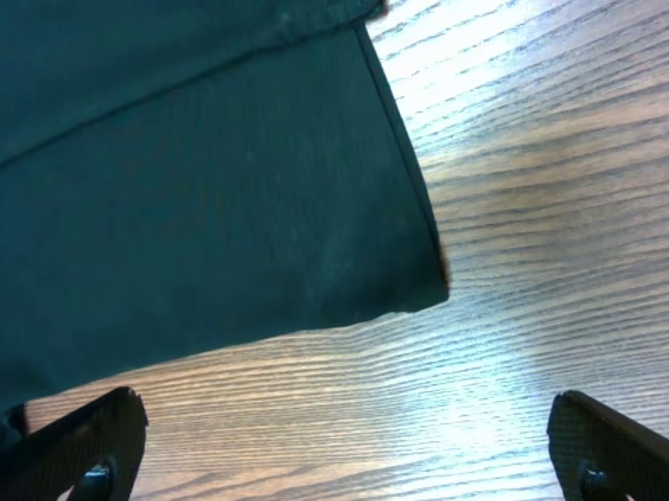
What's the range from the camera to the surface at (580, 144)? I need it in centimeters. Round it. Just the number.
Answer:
18
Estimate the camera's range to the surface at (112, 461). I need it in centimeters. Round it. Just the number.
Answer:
8
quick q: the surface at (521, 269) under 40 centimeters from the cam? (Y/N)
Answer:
Y.
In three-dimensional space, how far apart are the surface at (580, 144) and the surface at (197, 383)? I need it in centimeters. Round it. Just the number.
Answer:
25
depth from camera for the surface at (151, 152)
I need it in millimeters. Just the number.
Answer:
240
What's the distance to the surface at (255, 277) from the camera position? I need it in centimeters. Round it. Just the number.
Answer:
25
